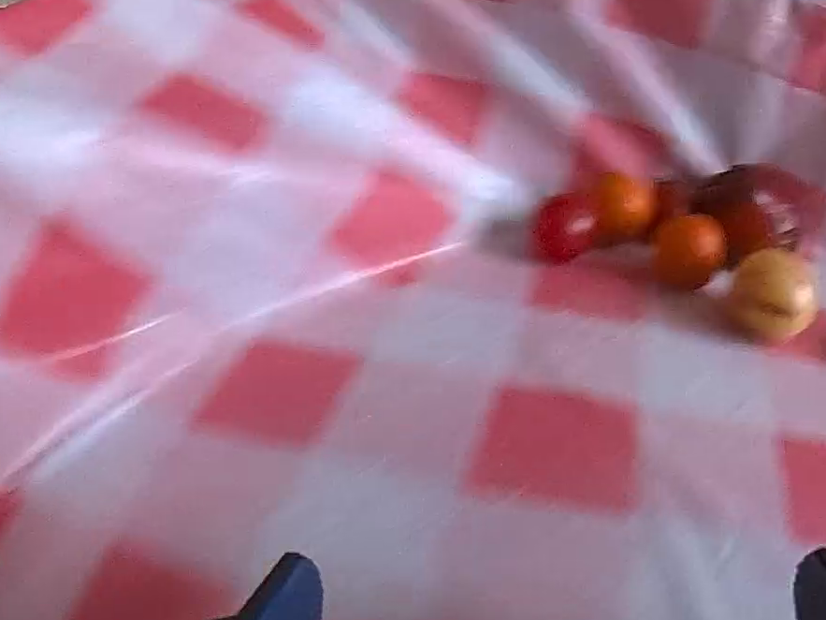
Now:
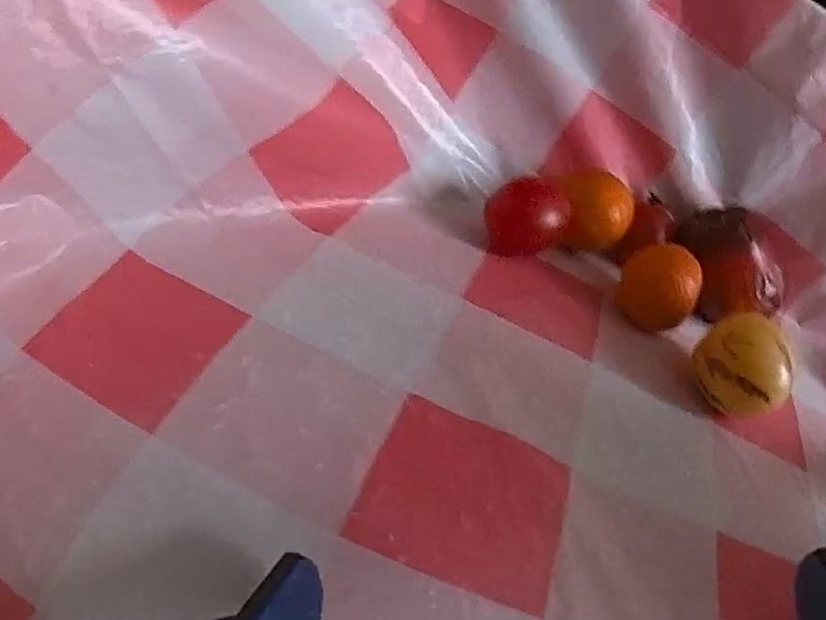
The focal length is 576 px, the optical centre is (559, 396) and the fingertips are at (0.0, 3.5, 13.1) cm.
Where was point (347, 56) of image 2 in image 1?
[378, 145]
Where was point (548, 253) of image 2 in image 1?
[590, 251]
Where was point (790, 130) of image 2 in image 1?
[758, 86]
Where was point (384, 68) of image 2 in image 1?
[410, 146]
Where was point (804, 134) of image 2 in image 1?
[770, 85]
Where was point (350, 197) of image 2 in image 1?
[418, 252]
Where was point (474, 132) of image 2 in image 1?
[501, 173]
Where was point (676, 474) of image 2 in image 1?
[730, 394]
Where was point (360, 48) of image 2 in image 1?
[386, 135]
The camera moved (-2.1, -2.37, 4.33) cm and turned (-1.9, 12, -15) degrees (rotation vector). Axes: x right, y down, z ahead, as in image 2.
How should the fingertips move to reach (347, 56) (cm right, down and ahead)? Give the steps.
Match in image 1: (378, 145)
Lens distortion: too large to triangulate
Estimated depth ≈ 18.7 cm
Right of the camera ≈ -8.3 cm
Down from the camera ≈ -13.4 cm
From the fingertips = (right, down, depth) - fingertips = (-8.3, -13.4, 18.7) - (0.0, 3.5, 13.1) = (-8.3, -16.9, 5.6) cm
Between the fingers? no
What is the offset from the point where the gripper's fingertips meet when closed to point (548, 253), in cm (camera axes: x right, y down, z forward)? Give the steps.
Match in image 1: (590, 251)
Lens distortion: small
Without the rotation = (590, 251) rotated by (1.9, -12, 15) degrees = (510, 227)
Disparity in x = 510 - 548 = -38 px
Pixels from centre = 510 - 559 = -49 px
Depth = (focal length × move right - pixels from centre × move ahead) / disparity = (576 × (-2.1) - (-49) × 4.33) / (-38) = (-1209.6 - (-212.17)) / (-38) = -997.43 / (-38) = 26.2 cm
Right of the camera ≈ -0.5 cm
Down from the camera ≈ -6.7 cm
From the fingertips = (right, down, depth) - fingertips = (-0.5, -6.7, 26.2) - (0.0, 3.5, 13.1) = (-0.5, -10.2, 13.1) cm
Between the fingers? no
